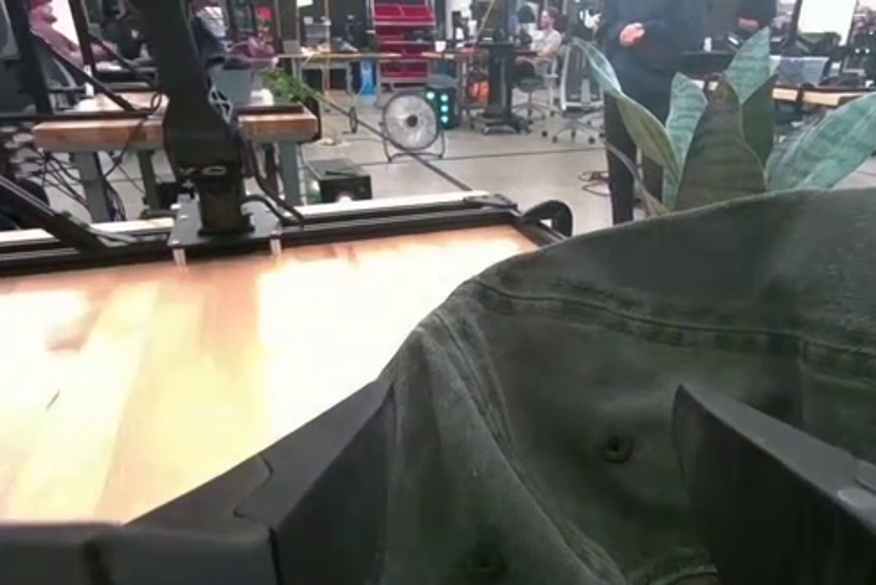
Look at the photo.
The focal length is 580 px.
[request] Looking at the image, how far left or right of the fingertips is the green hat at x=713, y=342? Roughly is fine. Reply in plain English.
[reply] Approximately 6 cm to the right.
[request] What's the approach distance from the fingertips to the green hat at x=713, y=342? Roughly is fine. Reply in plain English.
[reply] Estimated 6 cm.
